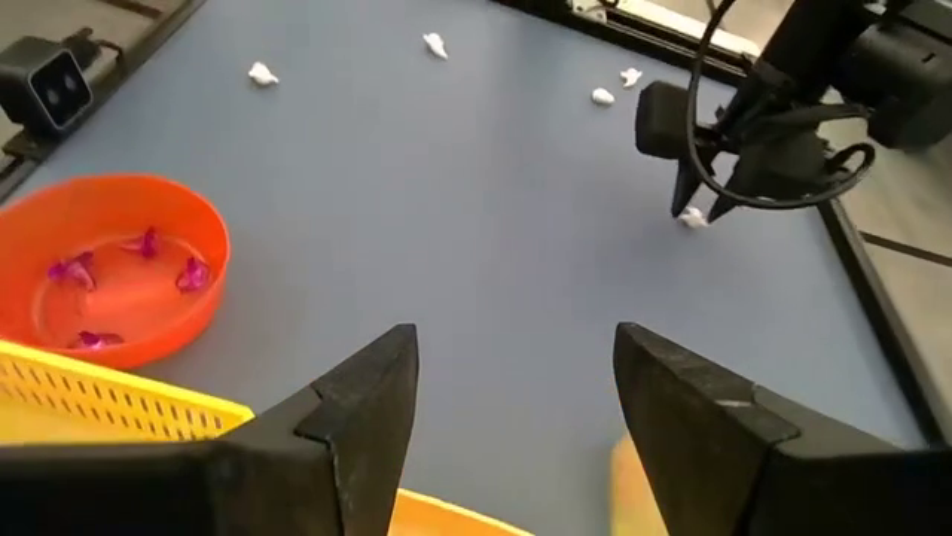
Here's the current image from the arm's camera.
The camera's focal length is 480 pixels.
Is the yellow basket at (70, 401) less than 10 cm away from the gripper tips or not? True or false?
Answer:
false
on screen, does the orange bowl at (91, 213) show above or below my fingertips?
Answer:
In the camera image, the orange bowl at (91, 213) is above the fingertips.
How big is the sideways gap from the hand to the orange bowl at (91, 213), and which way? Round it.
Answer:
10 in left, roughly.
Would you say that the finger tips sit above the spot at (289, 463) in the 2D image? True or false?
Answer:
True.
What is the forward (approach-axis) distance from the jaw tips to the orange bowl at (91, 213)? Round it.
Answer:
I'd say 7 in.
